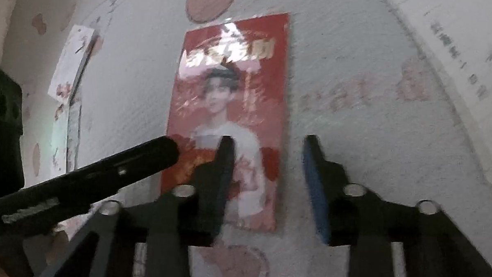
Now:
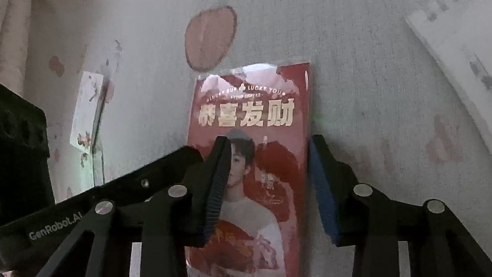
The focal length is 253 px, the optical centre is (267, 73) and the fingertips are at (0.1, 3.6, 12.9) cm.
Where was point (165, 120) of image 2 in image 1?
[156, 66]
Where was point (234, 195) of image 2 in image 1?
[217, 121]
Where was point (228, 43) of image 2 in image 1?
[230, 2]
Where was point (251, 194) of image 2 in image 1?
[233, 117]
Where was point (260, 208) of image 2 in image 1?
[242, 129]
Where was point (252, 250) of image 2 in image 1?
[232, 173]
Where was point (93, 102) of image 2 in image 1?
[79, 54]
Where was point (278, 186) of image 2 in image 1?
[260, 107]
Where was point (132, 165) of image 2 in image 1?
[112, 111]
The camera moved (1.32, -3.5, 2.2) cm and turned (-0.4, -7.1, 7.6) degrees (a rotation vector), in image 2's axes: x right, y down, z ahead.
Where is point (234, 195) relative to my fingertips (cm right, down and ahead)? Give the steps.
Match in image 1: (217, 121)
Lens distortion: too large to triangulate
Depth ≈ 12.6 cm
Right of the camera ≈ -1.8 cm
Down from the camera ≈ 6.6 cm
From the fingertips = (right, down, depth) - fingertips = (-1.8, 6.6, 12.6) - (0.1, 3.6, 12.9) = (-1.9, 3.0, -0.3) cm
Between the fingers? no
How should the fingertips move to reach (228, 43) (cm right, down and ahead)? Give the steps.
Match in image 1: (230, 2)
Lens distortion: too large to triangulate
Depth ≈ 16.9 cm
Right of the camera = (x - centre x) * depth / focal length = (228 - 267) * 16.9 / 253 = -2.6 cm
Down from the camera = (y - centre y) * depth / focal length = (43 - 73) * 16.9 / 253 = -2.0 cm
From the fingertips = (right, down, depth) - fingertips = (-2.6, -2.0, 16.9) - (0.1, 3.6, 12.9) = (-2.7, -5.6, 4.0) cm
Between the fingers? no
